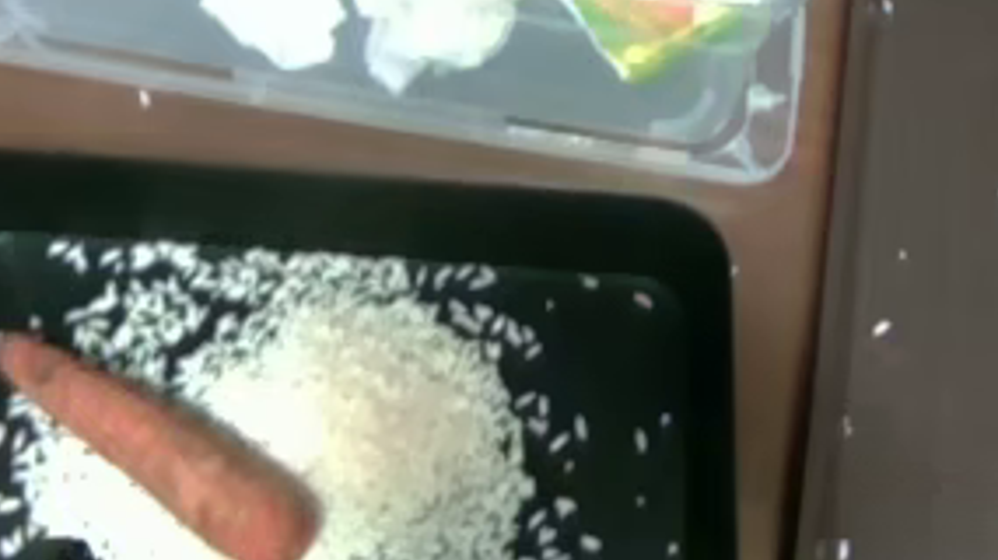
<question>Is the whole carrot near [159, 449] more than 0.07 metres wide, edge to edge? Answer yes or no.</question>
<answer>no</answer>
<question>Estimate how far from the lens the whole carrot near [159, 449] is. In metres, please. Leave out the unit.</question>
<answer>0.340</answer>
